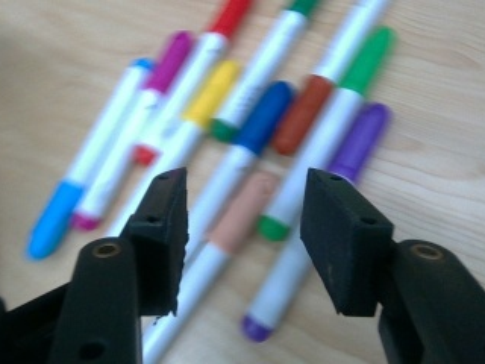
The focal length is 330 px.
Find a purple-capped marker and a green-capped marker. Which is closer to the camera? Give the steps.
Purple-capped marker: at (288, 273), depth ≈ 15.6 cm
Green-capped marker: at (288, 28), depth ≈ 19.3 cm
Depths: 15.6 < 19.3
Answer: purple-capped marker
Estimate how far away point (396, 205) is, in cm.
16.9
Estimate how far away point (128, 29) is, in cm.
23.2
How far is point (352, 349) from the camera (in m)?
0.154
